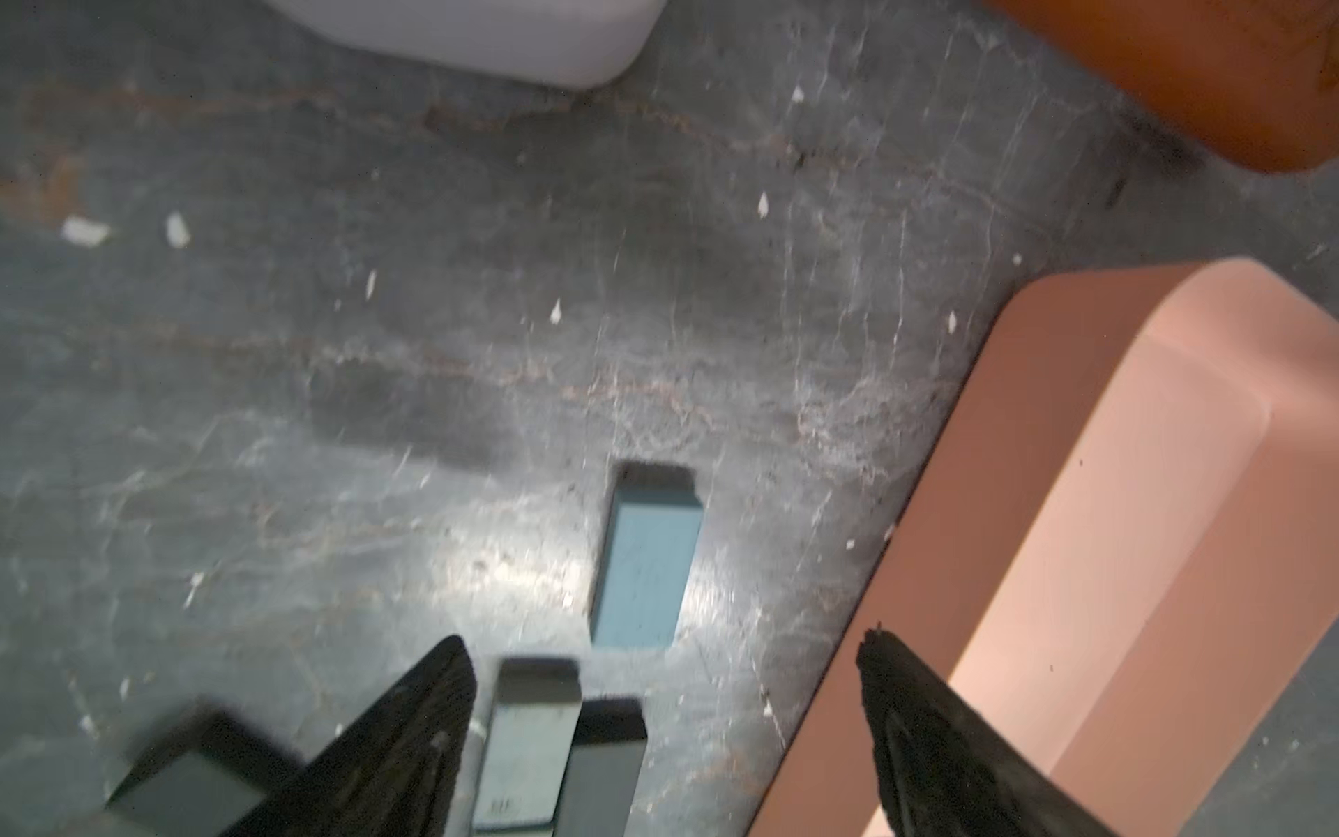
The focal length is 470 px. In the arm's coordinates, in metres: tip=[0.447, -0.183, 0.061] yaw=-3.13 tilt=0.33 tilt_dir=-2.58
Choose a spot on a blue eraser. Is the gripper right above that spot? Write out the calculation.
Blue eraser: at (653, 515)
Where the gripper would land: (631, 561)
Gap right in the picture ~ 0.006 m
Gap up in the picture ~ 0.013 m
Picture right, in the arm's axes = (cos(yaw), sin(yaw)) = (cos(-3.13), sin(-3.13)) = (-1.000, -0.012)
Picture up, in the arm's axes = (-sin(yaw), cos(yaw)) = (0.012, -1.000)
Move = gap right * picture right + gap up * picture up = 0.006 * (-1.000, -0.012) + 0.013 * (0.012, -1.000) = (-0.006, -0.013) m
New position = tip + move = (0.447, -0.183) + (-0.006, -0.013) = (0.441, -0.196) m
Distance to move = sqrt((-0.006)**2 + (-0.013)**2) = 0.014 m
Lined up (within 0.02 m)? 0.014 < 0.02, so yes
